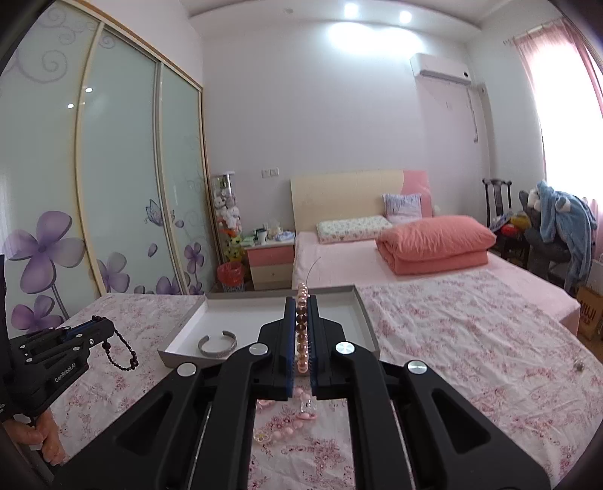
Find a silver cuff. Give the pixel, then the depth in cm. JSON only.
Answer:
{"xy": [217, 344], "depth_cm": 34.9}

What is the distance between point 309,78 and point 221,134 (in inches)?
44.22

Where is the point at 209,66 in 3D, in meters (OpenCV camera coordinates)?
(-1.059, -2.064, 1.949)

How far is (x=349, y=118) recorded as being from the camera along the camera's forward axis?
2117 millimetres

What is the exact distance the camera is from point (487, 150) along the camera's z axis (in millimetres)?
2110

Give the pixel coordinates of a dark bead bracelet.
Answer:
[120,351]

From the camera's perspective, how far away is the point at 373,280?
1211mm

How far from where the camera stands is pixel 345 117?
211.6 cm

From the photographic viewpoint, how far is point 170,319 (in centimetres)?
43.4

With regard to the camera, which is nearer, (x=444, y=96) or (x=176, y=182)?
(x=176, y=182)

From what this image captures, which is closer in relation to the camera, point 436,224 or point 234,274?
point 436,224

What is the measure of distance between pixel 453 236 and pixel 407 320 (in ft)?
3.352

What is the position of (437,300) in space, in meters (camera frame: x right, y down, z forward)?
(0.269, 0.111, 0.395)

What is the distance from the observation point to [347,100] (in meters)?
2.065

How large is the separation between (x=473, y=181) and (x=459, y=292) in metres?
2.701

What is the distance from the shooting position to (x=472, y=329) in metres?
0.286

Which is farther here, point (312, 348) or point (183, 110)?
point (183, 110)

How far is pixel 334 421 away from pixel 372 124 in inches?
98.83

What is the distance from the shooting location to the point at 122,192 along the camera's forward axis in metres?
1.061
